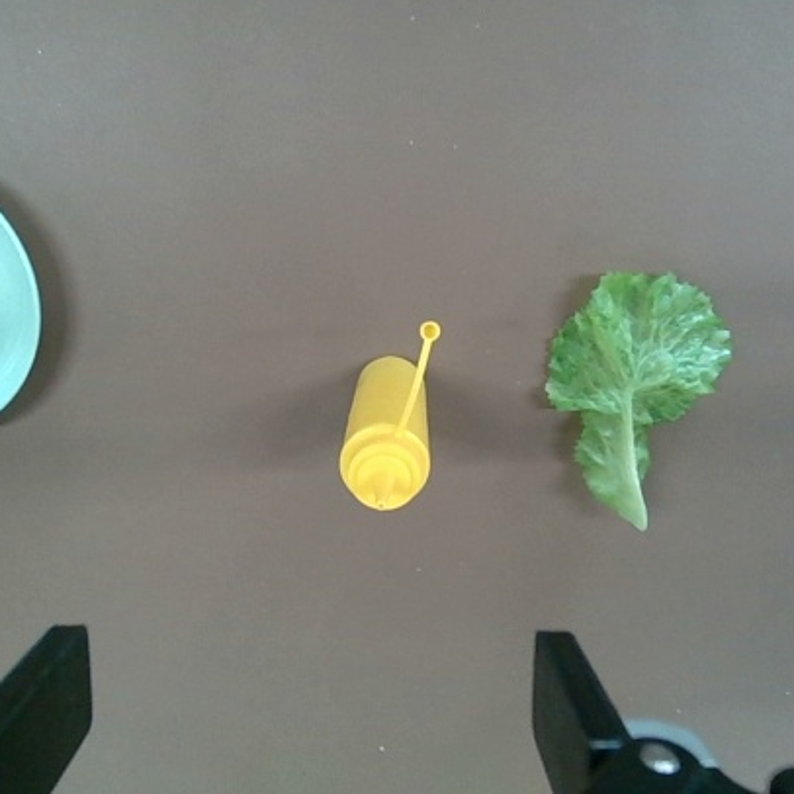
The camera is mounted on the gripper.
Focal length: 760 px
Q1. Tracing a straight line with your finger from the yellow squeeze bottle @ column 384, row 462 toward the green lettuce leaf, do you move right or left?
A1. Right.

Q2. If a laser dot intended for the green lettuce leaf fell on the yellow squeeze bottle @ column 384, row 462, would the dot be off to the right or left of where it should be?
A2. Left.

